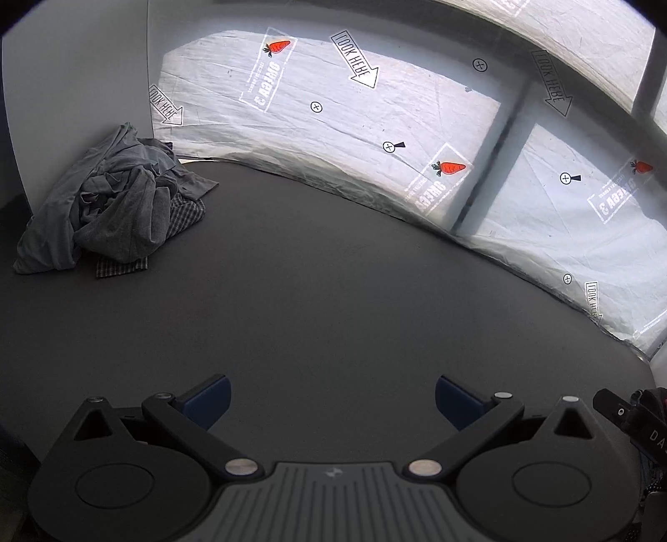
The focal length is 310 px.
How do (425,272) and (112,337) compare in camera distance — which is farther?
(425,272)

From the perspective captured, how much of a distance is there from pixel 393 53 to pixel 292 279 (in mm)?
490

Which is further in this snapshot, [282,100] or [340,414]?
[282,100]

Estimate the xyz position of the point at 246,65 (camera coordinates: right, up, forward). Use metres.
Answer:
(-0.198, 0.549, 0.547)

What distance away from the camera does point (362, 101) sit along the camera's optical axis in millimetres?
558

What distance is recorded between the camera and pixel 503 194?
0.583 meters

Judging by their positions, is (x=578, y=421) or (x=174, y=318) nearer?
(x=578, y=421)

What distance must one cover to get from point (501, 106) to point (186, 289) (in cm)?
65.8

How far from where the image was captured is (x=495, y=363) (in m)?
0.468

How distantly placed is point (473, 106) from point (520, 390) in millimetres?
535

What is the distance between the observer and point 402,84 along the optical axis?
1.647ft

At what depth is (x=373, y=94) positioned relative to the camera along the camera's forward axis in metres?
0.537

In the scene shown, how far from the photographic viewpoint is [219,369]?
35.7 cm

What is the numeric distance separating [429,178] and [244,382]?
1.852 feet

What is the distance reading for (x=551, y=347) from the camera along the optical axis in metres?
0.537

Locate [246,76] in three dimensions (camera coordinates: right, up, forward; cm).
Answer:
(-20.3, 53.1, 57.0)

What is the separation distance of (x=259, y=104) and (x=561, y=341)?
2.908ft

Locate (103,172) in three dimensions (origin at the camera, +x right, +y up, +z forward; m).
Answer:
(-0.404, 0.231, 0.403)

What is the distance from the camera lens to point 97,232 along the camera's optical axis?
0.370m

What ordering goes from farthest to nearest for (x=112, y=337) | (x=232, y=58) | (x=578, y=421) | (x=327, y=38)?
(x=232, y=58), (x=327, y=38), (x=112, y=337), (x=578, y=421)

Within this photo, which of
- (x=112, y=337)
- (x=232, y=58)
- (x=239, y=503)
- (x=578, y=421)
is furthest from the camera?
(x=232, y=58)

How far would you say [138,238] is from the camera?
1.303 ft

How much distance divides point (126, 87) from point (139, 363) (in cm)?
59.3
